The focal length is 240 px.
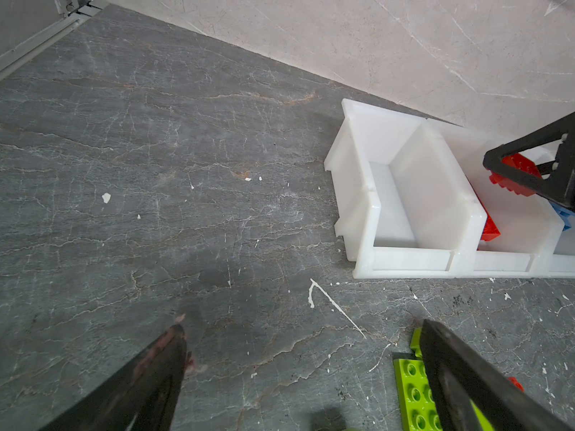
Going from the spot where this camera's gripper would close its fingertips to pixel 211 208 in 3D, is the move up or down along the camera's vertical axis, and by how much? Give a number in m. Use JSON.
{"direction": "up", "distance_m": 0.054}

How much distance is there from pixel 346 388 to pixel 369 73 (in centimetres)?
49.0

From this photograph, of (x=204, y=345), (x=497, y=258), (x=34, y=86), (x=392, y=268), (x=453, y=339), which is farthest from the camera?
(x=34, y=86)

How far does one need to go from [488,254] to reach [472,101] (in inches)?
15.78

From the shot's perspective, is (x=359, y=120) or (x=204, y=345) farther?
(x=359, y=120)

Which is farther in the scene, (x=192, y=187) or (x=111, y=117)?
(x=111, y=117)

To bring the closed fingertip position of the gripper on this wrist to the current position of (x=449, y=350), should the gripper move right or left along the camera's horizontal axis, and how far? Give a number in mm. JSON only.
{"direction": "right", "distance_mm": 46}

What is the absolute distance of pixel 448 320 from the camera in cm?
24.6

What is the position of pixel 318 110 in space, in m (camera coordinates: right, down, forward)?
(0.053, -0.161, 0.383)

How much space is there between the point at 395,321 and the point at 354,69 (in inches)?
17.02

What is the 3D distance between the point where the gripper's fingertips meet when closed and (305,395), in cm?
12.4

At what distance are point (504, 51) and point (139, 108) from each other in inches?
24.15

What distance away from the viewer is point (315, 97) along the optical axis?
39.9 centimetres

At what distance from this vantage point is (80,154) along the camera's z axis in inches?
9.82

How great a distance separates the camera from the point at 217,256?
22.8 centimetres

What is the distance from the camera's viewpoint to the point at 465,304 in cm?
26.1

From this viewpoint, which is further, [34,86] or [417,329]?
[34,86]

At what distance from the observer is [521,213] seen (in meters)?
0.27

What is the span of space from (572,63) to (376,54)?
378 millimetres

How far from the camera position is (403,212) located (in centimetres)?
30.7

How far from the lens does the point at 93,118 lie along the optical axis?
274 mm

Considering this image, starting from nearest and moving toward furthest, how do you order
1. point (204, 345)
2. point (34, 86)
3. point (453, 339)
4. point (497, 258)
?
1. point (453, 339)
2. point (204, 345)
3. point (497, 258)
4. point (34, 86)

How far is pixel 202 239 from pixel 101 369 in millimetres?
104

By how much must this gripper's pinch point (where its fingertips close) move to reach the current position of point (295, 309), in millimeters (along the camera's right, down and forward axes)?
(1, 31, 123)

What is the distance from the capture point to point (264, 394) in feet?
0.61

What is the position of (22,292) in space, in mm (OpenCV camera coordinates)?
(-183, 50, 187)

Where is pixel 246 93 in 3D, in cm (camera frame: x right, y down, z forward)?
(-5.9, -17.0, 35.8)
